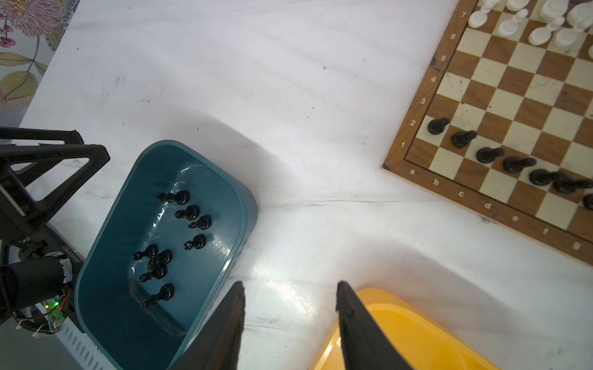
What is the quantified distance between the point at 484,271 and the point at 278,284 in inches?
9.08

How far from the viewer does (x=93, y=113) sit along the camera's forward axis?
364 mm

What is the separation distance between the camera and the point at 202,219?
287 millimetres

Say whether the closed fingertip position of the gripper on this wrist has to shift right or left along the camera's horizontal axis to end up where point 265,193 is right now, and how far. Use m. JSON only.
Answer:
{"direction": "left", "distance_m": 0.031}

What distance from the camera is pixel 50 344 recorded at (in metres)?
0.34

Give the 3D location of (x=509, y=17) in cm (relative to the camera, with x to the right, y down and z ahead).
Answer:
(23.7, -15.7, 22.1)

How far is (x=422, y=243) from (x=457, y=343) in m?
0.09

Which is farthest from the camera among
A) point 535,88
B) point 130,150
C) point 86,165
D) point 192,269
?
point 130,150

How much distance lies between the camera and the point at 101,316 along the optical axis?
263mm

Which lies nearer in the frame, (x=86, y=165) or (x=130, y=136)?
(x=86, y=165)

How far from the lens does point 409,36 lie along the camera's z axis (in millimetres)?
258

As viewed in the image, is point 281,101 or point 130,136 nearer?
point 281,101

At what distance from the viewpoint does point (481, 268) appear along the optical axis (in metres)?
0.22

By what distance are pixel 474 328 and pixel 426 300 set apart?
4.9 centimetres

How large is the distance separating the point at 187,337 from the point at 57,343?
0.31m

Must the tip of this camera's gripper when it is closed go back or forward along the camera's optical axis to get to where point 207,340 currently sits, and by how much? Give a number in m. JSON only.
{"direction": "back", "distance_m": 0.032}

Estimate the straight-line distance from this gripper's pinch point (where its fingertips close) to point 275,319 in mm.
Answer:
211

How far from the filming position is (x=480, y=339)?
0.22m

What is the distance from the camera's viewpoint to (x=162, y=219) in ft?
1.02

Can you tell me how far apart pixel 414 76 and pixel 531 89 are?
10.8 centimetres

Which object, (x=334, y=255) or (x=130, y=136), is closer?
(x=334, y=255)

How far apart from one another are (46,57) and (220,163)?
47.6 cm

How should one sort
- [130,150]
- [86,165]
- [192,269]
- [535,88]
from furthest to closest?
[130,150] > [192,269] > [535,88] > [86,165]

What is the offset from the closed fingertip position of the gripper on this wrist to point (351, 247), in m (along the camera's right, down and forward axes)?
(0.077, 0.032, 0.158)

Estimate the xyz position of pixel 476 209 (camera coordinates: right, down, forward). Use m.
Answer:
(0.194, 0.033, 0.214)

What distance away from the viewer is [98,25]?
37.9cm

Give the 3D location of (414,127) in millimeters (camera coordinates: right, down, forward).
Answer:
(141, -50, 233)
